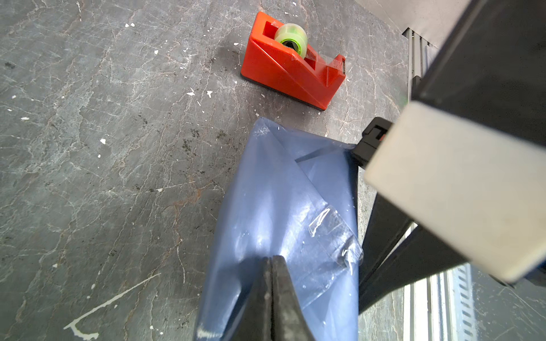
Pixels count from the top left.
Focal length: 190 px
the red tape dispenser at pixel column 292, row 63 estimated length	14.3 cm.
